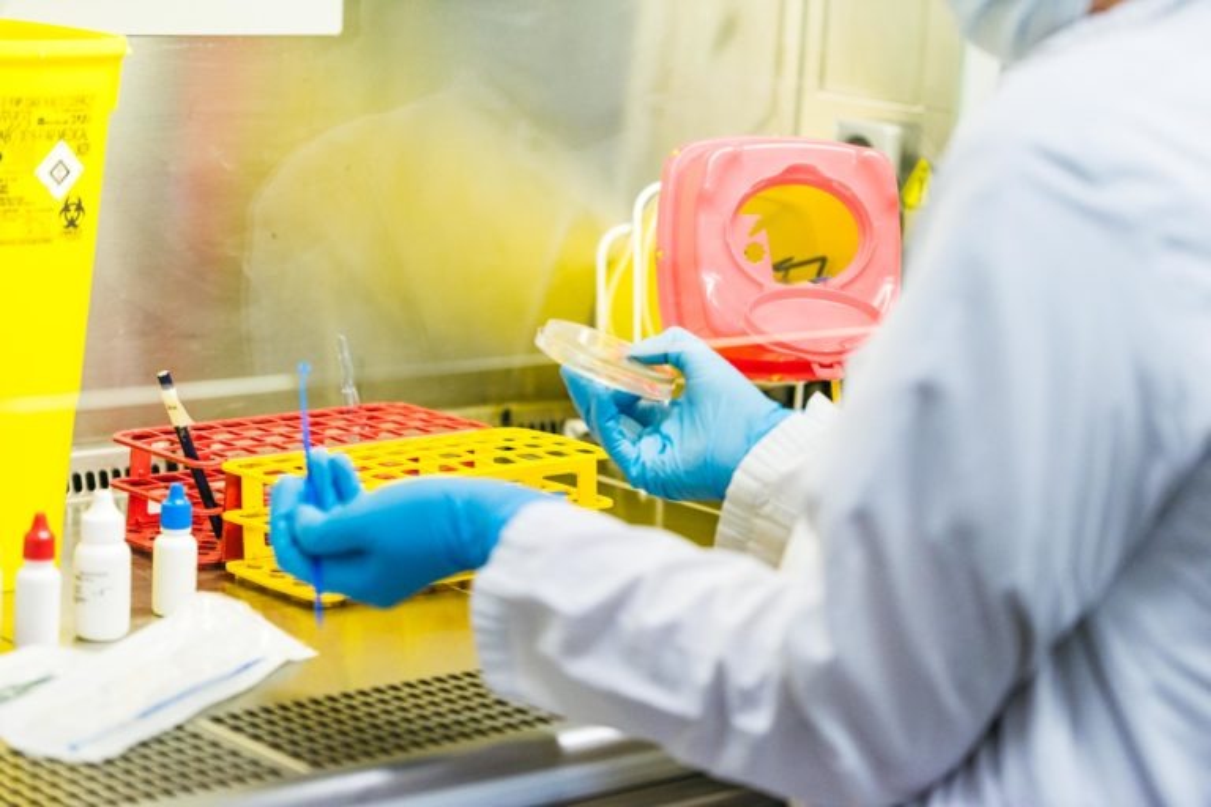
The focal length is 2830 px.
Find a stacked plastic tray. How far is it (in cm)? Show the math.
Position in the image: (406, 464)
Opposite edges: (226, 520), (598, 448)
Size in pixels = sqrt((598 - 226)^2 + (520 - 448)^2) = 379 px
Actual size ≈ 25.2 cm
Depth = focal length * actual size / size in pixels = 2830 * 25.2 / 379 = 188.2 cm
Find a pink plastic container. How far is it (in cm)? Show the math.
Position in the image: (776, 248)
Opposite edges: (663, 194), (890, 304)
Size in pixels = sqrt((890 - 663)^2 + (304 - 194)^2) = 252 px
Actual size ≈ 19.1 cm
Depth = focal length * actual size / size in pixels = 2830 * 19.1 / 252 = 214.5 cm
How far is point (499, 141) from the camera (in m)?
2.202
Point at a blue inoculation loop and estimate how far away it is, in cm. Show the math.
Position in the image: (308, 481)
Opposite edges: (301, 361), (320, 623)
Size in pixels = sqrt((320 - 301)^2 + (623 - 361)^2) = 263 px
Actual size ≈ 14.9 cm
Depth = focal length * actual size / size in pixels = 2830 * 14.9 / 263 = 160.3 cm
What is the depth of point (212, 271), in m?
2.060
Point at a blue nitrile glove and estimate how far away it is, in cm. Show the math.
Position in the image: (387, 530)
Opposite edges: (270, 533), (544, 495)
Size in pixels = sqrt((544 - 270)^2 + (533 - 495)^2) = 277 px
Actual size ≈ 15.2 cm
Depth = focal length * actual size / size in pixels = 2830 * 15.2 / 277 = 155.3 cm
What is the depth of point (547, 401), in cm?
225.1
